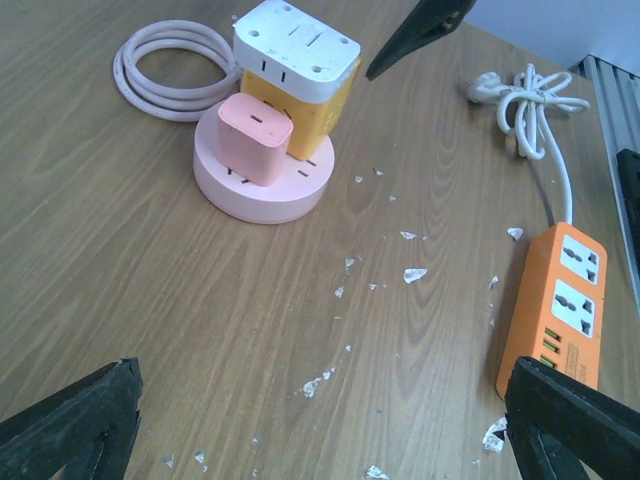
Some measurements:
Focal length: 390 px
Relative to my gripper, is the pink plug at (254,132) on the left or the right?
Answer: In this image, the pink plug at (254,132) sits on the gripper's left.
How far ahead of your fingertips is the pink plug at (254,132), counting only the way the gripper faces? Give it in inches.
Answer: The forward distance from the fingertips along the gripper's pointing direction to the pink plug at (254,132) is 6.3 inches.
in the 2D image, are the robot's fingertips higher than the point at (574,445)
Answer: Yes.
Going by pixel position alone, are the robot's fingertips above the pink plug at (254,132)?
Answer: No.
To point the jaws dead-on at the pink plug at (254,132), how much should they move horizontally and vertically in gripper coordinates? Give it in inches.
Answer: Aligning the claw with the pink plug at (254,132) in the gripper's own frame takes 1.5 inches to the left and 1.3 inches up.
